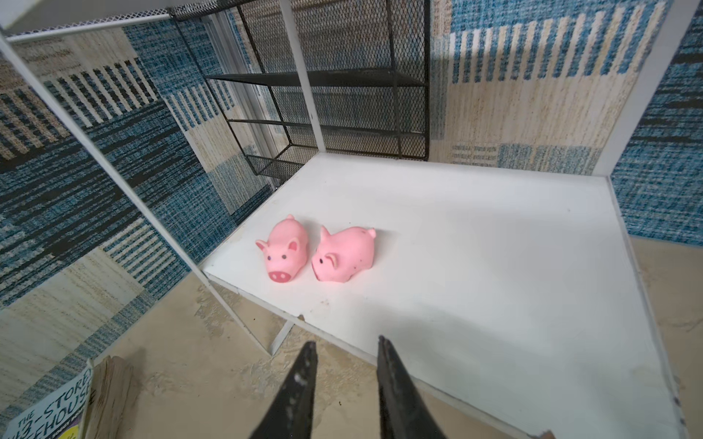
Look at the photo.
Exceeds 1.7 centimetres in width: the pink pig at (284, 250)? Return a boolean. True
